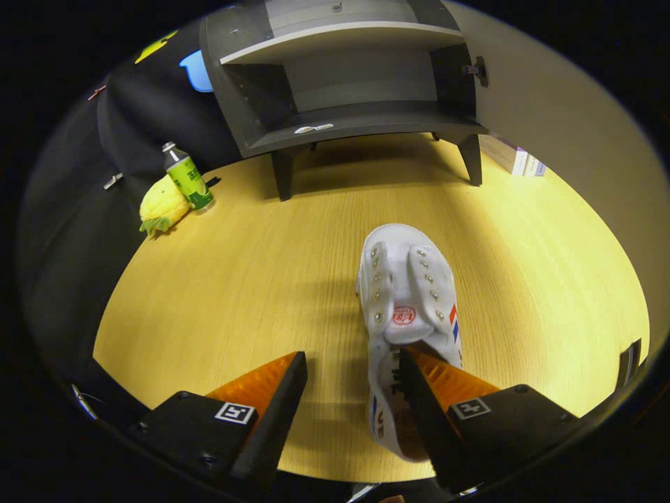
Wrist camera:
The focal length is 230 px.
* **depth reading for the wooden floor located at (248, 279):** 26.7 cm
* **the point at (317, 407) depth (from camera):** 14.7 cm
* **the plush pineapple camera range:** 40.4 cm
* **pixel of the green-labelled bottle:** (187, 178)
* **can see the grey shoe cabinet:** yes
